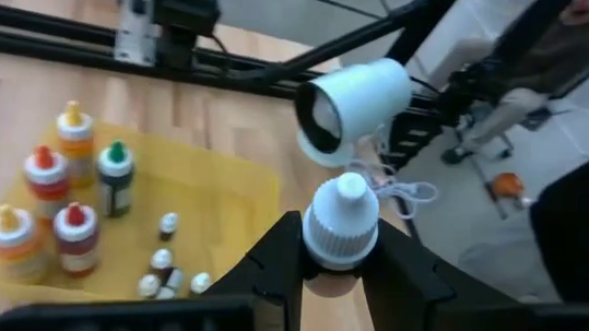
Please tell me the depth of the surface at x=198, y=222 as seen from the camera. 0.441 m
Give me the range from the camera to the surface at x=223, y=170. 0.453 m
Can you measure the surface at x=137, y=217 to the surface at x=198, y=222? 0.070 m
